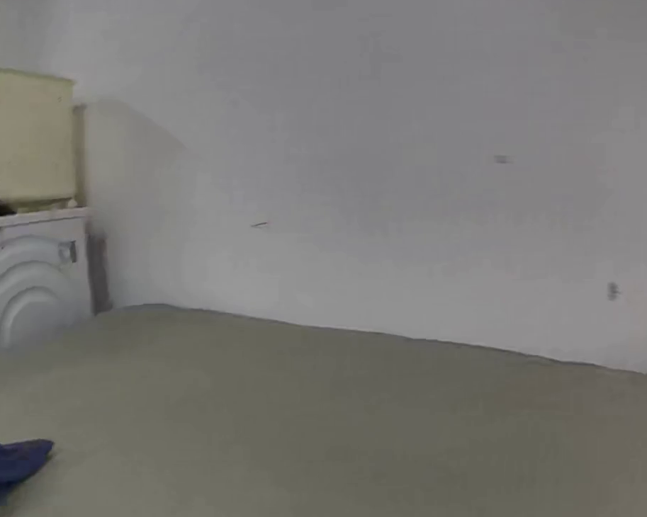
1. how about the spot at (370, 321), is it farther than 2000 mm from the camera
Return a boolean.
False
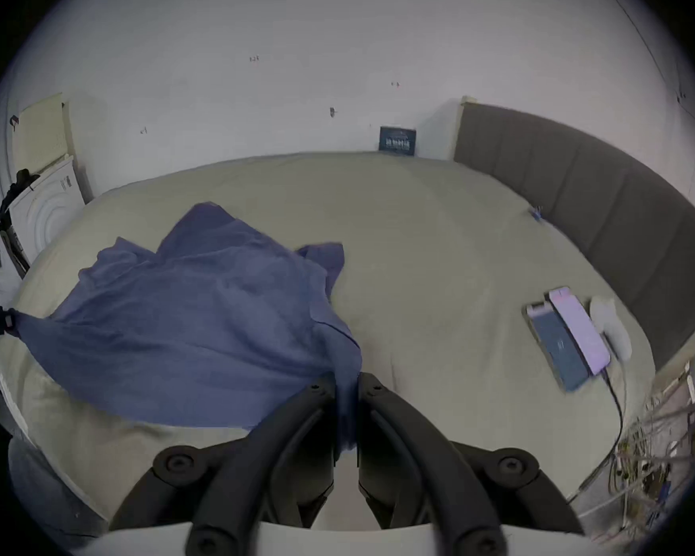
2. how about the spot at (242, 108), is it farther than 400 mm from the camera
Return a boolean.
True
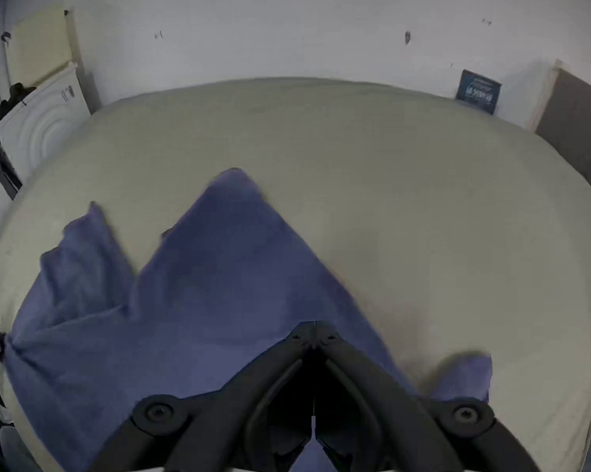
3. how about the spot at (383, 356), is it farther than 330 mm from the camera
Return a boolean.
False
